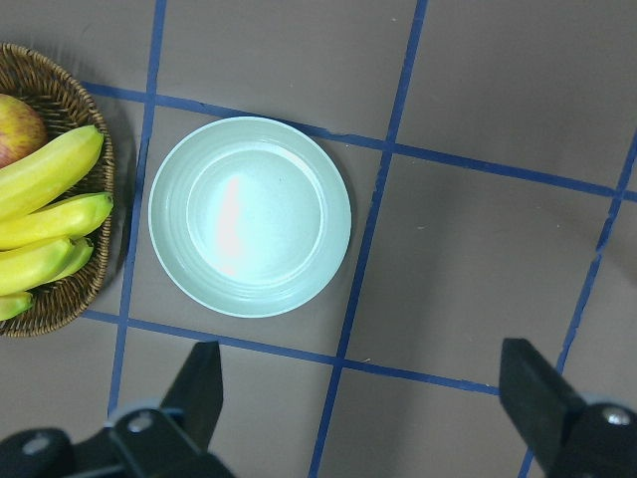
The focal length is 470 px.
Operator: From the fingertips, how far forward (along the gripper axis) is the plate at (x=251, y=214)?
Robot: 31.3 centimeters
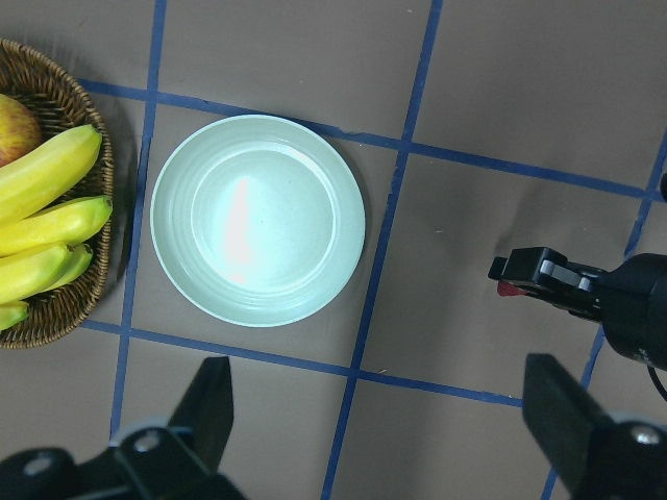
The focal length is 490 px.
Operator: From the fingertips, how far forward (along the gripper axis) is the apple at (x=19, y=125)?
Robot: 25.6 centimeters
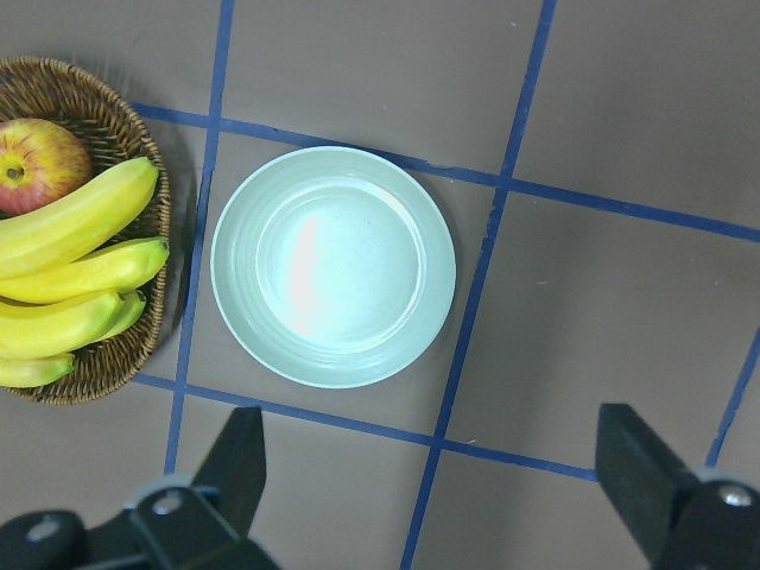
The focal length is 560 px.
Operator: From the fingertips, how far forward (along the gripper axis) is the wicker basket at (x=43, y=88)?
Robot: 29.5 centimeters
